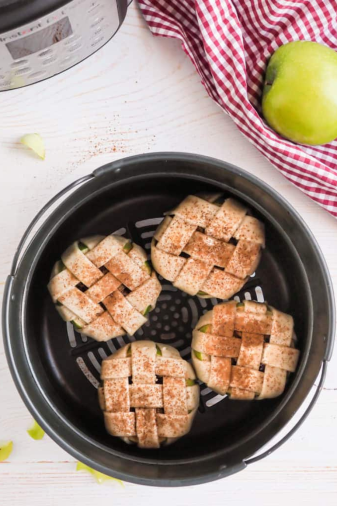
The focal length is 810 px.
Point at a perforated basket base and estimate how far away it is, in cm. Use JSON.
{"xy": [162, 326], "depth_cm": 60.5}
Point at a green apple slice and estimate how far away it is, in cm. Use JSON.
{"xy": [97, 474], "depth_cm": 59.6}
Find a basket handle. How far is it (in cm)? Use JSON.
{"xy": [297, 424], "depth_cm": 53.2}
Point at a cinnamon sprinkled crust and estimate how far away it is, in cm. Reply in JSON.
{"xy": [104, 286], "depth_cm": 56.6}
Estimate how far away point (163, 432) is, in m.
0.566
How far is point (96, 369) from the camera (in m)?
0.597
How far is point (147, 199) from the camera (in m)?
0.598
